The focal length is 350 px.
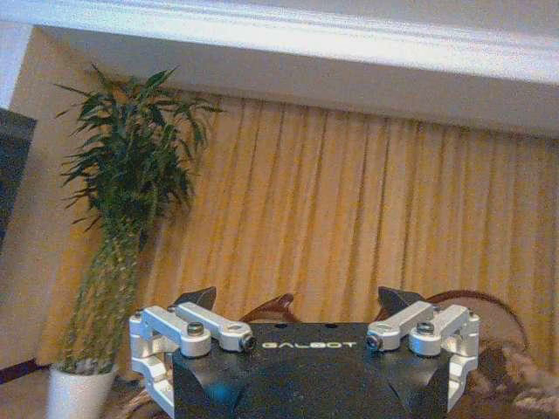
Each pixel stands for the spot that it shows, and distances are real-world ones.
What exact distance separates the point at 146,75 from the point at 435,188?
7.740 ft

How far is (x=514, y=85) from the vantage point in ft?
6.409

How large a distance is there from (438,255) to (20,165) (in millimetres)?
2771

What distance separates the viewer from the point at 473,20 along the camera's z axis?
1.849 meters

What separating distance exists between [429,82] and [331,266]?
1389mm

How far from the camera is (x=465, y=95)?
7.089 ft

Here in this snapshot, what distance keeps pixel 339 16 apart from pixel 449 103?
3.111 ft

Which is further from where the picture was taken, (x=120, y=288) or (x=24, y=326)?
(x=24, y=326)

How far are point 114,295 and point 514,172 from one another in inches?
116.80

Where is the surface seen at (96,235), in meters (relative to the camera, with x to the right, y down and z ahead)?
(-1.409, 0.167, 2.620)

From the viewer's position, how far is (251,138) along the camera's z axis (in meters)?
2.774

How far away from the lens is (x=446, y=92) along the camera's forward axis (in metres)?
2.161

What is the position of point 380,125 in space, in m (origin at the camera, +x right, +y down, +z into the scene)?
(0.790, -0.701, 2.728)

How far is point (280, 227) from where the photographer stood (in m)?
2.624

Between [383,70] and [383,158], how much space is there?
0.796 metres

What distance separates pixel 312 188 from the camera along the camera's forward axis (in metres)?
2.668

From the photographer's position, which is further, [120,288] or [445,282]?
[445,282]

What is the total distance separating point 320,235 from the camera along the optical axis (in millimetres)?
2604

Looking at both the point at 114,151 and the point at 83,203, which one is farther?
the point at 83,203

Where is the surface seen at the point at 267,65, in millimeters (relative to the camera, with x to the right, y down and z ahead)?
(-83, -943, 2193)

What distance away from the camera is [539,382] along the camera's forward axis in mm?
1608
